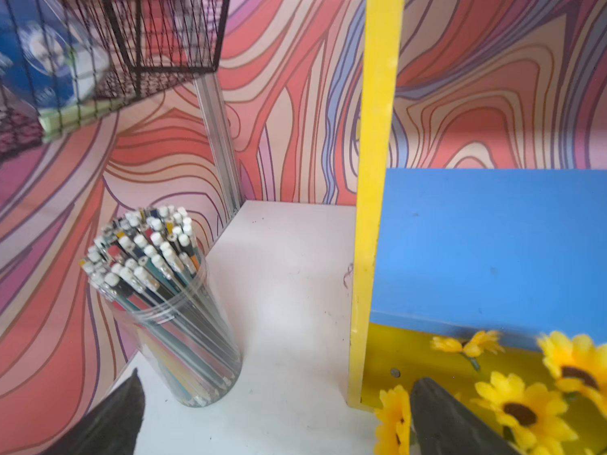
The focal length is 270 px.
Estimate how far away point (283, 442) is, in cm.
25.3
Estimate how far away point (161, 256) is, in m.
0.193
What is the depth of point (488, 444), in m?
0.065
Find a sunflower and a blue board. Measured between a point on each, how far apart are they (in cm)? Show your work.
Sunflower: at (529, 408), depth: about 12.9 cm
Blue board: at (526, 253), depth: about 19.3 cm
Gap across the image: about 8.8 cm
Depth gap = 19.3 - 12.9 = 6.4 cm
Total distance = sqrt(gap across the image^2 + depth gap^2) = sqrt(8.8^2 + 6.4^2) = 10.9 cm
